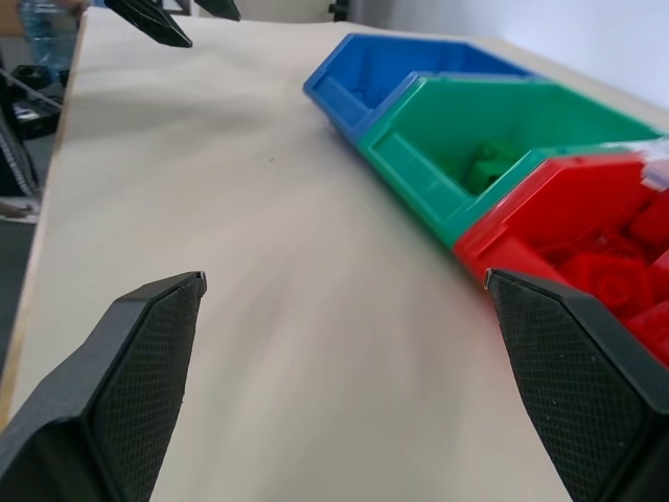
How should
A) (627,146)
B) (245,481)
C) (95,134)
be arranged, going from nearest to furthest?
(245,481)
(627,146)
(95,134)

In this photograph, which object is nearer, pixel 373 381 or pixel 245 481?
pixel 245 481

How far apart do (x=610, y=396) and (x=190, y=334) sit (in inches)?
3.06

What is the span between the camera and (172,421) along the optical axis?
0.08 m

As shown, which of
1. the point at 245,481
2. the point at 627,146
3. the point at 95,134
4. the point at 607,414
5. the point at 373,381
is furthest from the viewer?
the point at 95,134

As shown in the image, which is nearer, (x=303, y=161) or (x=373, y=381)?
(x=373, y=381)

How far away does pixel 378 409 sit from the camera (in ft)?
0.55

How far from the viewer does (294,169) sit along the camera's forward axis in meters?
0.31

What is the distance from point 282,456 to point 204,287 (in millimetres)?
82

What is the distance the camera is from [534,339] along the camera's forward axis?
0.265ft

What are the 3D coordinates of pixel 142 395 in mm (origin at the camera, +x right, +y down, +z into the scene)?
(-30, 24, 66)

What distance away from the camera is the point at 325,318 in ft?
0.66

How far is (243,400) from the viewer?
0.16 meters

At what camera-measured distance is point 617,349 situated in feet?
0.21

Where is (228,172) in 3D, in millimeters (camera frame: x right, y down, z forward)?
(-71, -55, 293)

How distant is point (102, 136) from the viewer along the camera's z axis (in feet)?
1.01

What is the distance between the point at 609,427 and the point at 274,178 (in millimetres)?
259

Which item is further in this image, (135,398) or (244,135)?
(244,135)

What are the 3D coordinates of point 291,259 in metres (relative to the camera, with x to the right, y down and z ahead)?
(-0.021, 0.006, 0.230)

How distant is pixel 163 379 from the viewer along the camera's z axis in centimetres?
7.5

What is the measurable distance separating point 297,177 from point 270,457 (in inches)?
7.83

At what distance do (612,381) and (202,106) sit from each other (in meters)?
0.38

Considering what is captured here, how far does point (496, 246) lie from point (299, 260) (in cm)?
10.3
